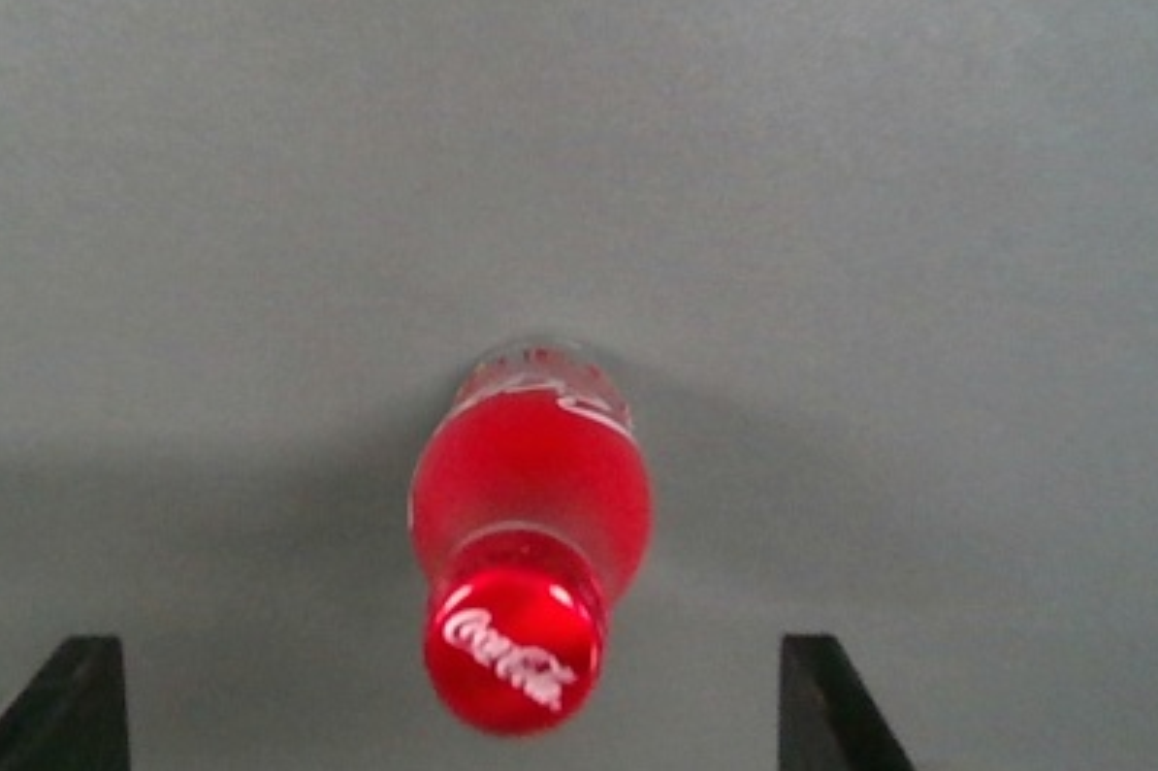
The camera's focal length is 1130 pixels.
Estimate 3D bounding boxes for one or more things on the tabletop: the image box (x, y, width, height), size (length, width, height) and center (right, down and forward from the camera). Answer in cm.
red coca-cola bottle: [410, 340, 242, 396], [4.8, 4.2, 17.4], [-1.1, 1.9, 26.1] cm

